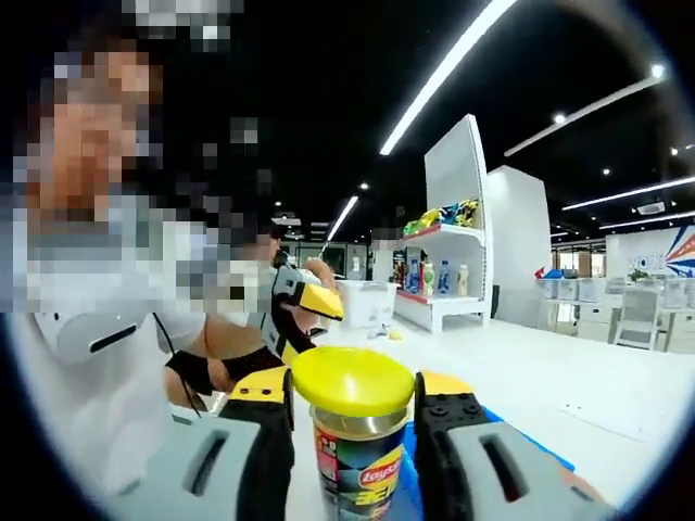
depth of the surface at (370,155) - 130.0 in
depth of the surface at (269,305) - 9.2 in
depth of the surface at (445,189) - 61.0 in
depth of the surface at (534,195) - 101.8 in
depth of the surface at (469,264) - 48.8 in
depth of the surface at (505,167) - 98.1 in
